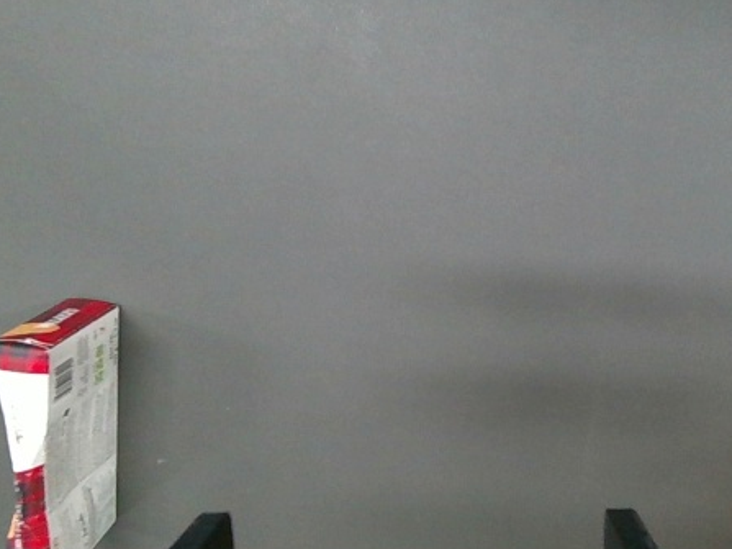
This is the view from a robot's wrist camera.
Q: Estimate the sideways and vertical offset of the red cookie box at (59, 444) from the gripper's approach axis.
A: Left: 28.6 cm, down: 9.6 cm.
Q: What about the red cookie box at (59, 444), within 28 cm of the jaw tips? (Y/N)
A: N.
